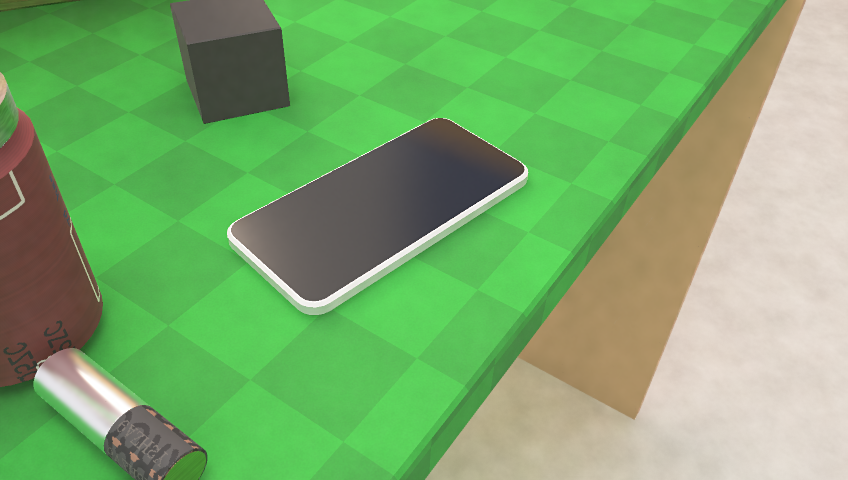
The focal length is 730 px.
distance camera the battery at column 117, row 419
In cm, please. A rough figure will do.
That's 25 centimetres.

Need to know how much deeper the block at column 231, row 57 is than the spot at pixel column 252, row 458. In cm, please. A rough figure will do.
Just about 13 centimetres.

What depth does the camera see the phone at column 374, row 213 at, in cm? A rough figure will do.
Approximately 35 centimetres.

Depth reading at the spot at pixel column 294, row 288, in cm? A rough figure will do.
Close to 31 centimetres.

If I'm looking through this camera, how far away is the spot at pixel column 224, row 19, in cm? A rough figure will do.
The camera is 40 centimetres from the spot at pixel column 224, row 19.

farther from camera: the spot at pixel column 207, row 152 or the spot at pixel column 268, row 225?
the spot at pixel column 207, row 152

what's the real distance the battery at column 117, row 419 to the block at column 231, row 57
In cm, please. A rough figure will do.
Looks like 22 centimetres.

